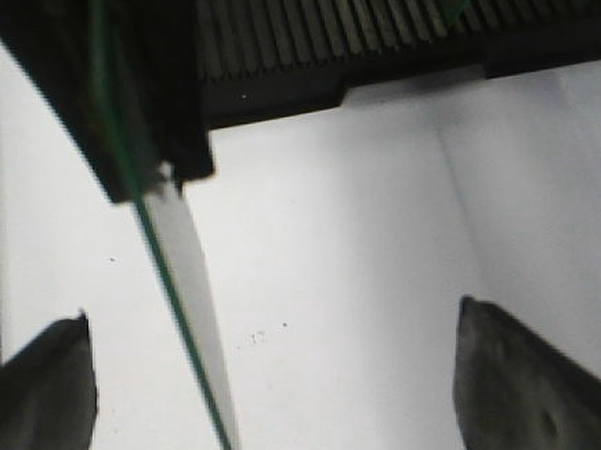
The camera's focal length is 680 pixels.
> From this vantage point, how far off is the point at 129,111?
8.9 centimeters.
> Which of the point at 384,446 or the point at 83,111 is the shorter distance from the camera?
The point at 83,111.
> distance camera the point at 178,374
33.3 centimeters.
